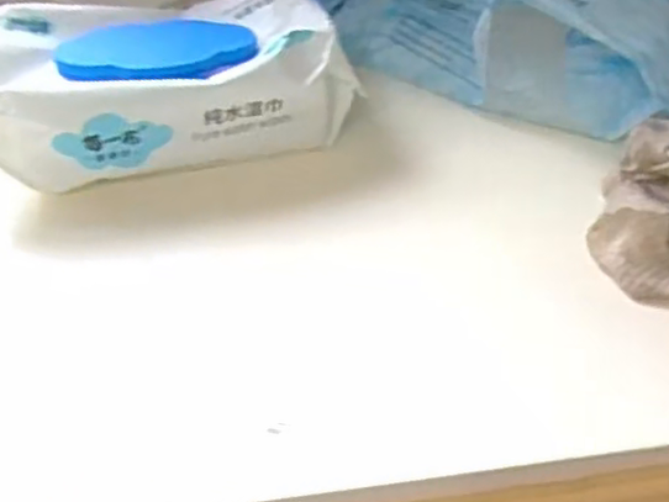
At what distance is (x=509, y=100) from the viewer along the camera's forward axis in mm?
436

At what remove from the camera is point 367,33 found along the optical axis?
49.1cm

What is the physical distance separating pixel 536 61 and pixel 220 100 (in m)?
0.166

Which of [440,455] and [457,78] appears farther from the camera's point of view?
[457,78]

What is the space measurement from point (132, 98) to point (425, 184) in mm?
142

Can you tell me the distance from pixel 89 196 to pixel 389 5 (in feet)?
0.684

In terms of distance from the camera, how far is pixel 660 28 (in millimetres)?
411

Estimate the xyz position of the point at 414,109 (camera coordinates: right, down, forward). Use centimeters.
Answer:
(4.4, -7.8, 44.9)

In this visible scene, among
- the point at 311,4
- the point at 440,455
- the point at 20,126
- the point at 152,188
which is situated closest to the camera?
the point at 440,455

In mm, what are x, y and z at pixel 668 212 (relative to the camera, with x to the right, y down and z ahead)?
(144, -17, 345)

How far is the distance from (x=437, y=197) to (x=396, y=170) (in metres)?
0.029

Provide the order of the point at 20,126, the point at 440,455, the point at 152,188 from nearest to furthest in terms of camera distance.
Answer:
the point at 440,455 < the point at 20,126 < the point at 152,188

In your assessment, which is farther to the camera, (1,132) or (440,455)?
(1,132)

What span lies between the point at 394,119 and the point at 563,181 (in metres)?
0.101

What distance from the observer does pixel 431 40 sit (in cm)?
46.5

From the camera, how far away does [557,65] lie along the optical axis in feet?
1.382

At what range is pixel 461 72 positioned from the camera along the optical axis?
451 millimetres

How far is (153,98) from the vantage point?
368mm

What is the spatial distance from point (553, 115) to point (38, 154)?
0.256 m

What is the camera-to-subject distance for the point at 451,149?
41.6cm

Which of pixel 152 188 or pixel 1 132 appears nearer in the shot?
pixel 1 132

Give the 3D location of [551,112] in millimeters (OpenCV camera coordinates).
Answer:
(115, -73, 429)

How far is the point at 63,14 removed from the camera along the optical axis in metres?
0.429
